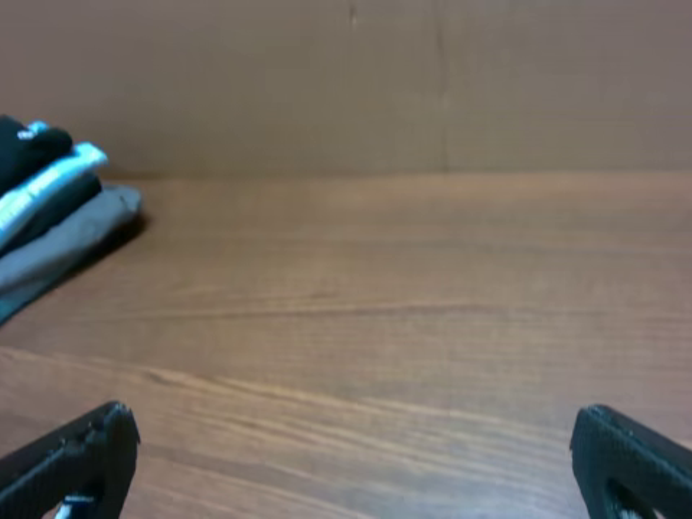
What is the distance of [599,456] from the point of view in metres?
0.085

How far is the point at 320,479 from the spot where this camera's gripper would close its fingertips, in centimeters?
28.1

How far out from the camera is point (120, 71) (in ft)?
2.259

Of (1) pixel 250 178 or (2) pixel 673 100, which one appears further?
(1) pixel 250 178

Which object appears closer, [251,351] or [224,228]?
[251,351]

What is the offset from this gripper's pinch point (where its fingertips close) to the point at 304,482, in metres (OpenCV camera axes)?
(-0.032, 0.130, 0.251)

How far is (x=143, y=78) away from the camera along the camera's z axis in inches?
27.04

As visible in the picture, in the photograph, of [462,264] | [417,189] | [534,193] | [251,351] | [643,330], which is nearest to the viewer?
[643,330]

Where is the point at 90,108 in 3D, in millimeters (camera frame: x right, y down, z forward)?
(-412, -243, 754)

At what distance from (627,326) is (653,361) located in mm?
38

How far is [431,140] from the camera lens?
0.629 m

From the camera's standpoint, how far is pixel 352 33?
56.4 cm

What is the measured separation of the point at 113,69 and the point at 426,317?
1.935 ft

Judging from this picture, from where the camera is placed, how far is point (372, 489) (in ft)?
1.087

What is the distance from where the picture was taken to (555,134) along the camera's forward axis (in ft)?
1.889

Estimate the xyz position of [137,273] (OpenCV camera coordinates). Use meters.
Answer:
(-0.266, 0.017, 0.602)

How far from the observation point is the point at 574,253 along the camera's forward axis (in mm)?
478

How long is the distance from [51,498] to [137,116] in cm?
76.8

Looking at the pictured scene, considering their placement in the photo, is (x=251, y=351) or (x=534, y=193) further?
(x=534, y=193)

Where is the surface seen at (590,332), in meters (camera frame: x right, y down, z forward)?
(0.211, 0.063, 0.399)

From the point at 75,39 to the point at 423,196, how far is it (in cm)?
54.9

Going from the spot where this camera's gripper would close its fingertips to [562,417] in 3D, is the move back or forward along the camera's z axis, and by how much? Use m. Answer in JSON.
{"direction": "forward", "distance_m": 0.249}

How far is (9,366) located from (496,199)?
0.588 meters

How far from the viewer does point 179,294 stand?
550 mm

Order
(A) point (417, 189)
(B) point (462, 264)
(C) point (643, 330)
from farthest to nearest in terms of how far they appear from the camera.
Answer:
1. (A) point (417, 189)
2. (B) point (462, 264)
3. (C) point (643, 330)

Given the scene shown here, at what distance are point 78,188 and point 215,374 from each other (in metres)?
0.360

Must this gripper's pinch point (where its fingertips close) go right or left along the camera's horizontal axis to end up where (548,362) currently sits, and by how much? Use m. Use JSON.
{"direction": "right", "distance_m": 0.166}
